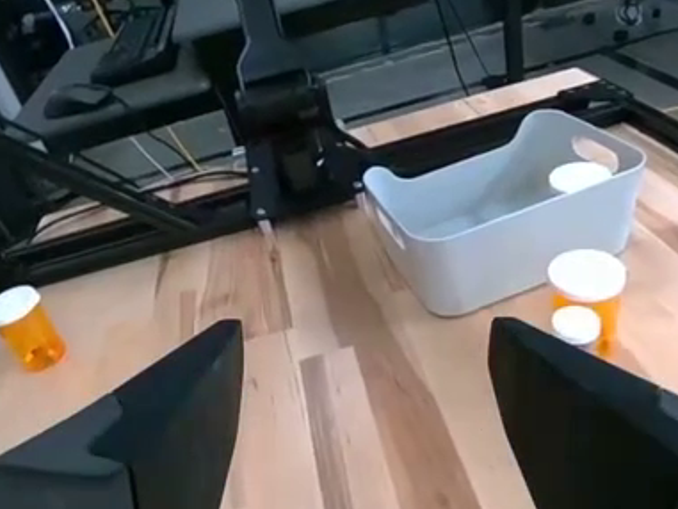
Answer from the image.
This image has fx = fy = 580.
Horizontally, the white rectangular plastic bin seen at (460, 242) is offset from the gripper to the right.
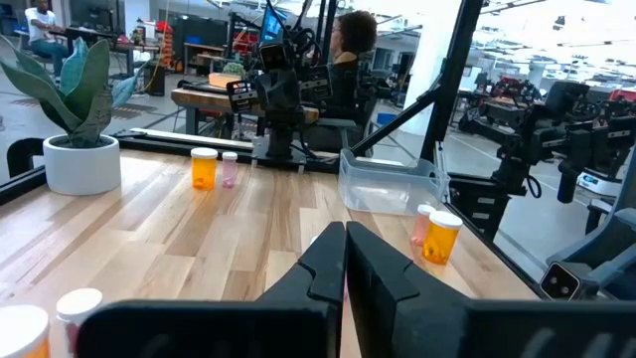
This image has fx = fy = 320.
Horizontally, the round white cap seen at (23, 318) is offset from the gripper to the left.
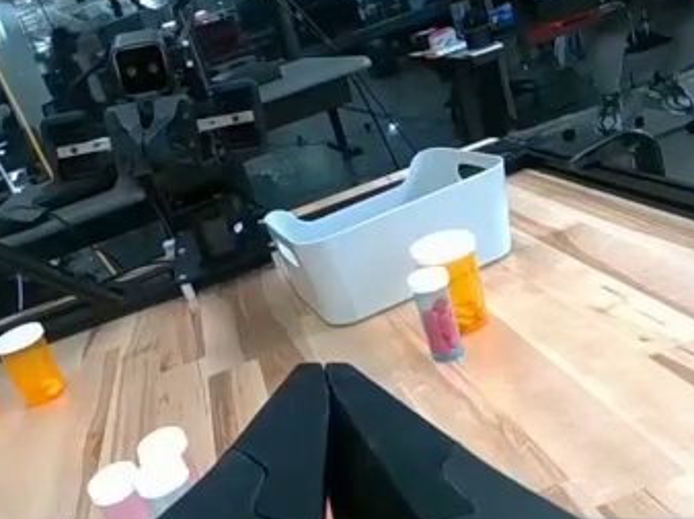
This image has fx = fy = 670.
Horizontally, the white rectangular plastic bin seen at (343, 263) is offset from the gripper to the right.
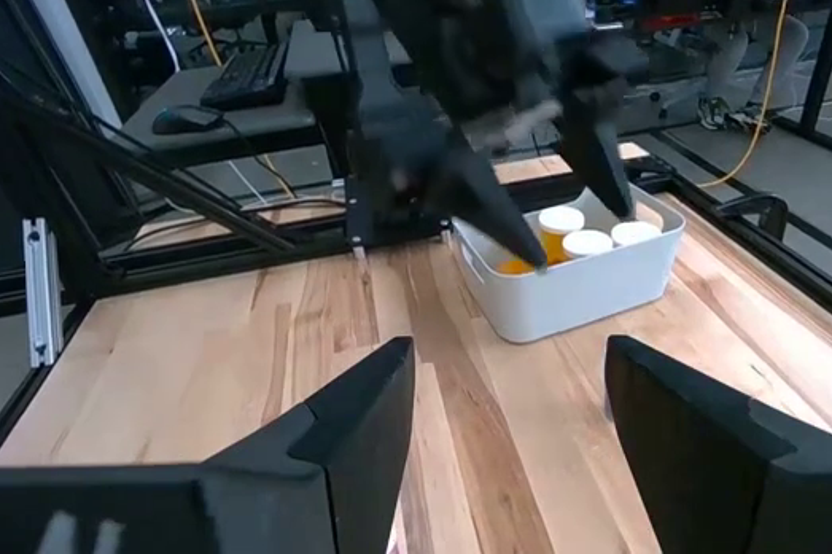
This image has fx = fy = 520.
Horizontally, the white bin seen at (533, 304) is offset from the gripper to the right.
